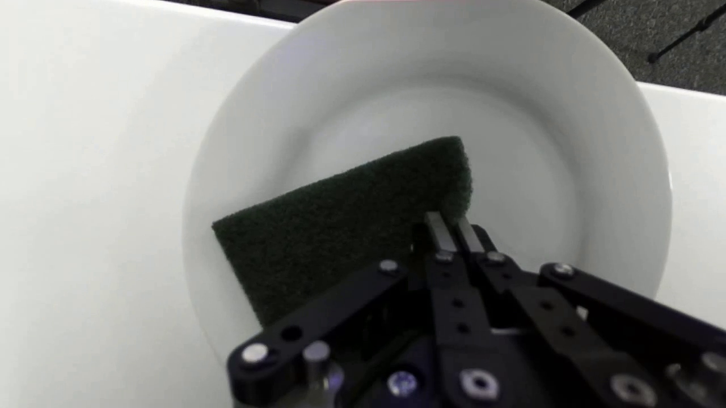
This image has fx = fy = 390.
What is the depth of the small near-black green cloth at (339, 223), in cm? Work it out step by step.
Real size ~ 11.5 cm
Edges: (237, 275), (467, 159)
Size in the image = sqrt((467 - 237)**2 + (275 - 159)**2) = 258 px
Distance from the camera = focal length * real size / size in the image = 390 * 11.5 / 258 = 17.4 cm
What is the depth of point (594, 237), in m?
0.201
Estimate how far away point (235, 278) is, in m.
0.191
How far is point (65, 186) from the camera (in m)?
0.193
